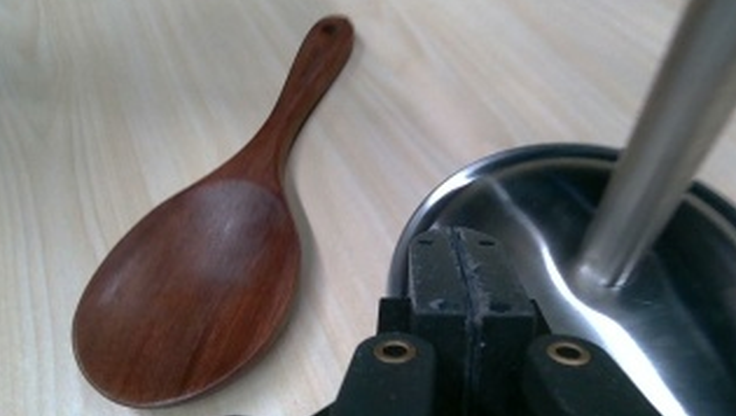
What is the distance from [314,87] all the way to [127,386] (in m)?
0.15

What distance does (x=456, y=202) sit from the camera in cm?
20.6

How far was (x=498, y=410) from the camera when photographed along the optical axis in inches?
2.84

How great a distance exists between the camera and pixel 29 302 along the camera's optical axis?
0.20 metres

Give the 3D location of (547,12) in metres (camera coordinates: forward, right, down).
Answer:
(0.287, 0.103, -0.111)

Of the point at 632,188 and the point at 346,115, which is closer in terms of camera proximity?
the point at 632,188

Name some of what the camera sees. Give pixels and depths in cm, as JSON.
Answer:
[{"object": "dark wooden spoon", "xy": [195, 290], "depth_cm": 18.9}]

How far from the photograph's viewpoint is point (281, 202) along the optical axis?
202mm

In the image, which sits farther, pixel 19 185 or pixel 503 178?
pixel 19 185

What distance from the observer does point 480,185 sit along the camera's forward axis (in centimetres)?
20.9

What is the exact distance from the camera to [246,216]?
201 mm

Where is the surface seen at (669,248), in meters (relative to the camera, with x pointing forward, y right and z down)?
(0.178, 0.110, 0.015)

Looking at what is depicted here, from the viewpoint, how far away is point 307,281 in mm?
196

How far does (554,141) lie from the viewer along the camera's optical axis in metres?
0.23

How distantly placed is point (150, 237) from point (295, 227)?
0.185 feet

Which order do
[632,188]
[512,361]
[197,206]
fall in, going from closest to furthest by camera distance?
[512,361] → [632,188] → [197,206]

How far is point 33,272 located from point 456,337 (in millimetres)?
203

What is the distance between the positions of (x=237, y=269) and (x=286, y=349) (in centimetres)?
3.5
